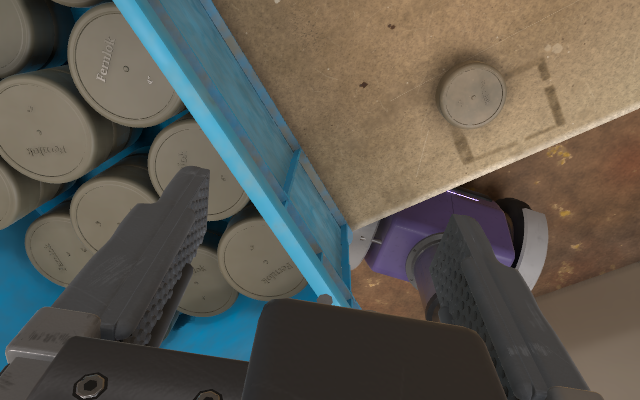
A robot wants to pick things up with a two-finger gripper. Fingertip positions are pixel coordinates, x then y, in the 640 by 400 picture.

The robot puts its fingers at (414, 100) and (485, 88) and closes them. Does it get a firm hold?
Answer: No

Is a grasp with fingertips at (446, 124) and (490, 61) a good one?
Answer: Yes

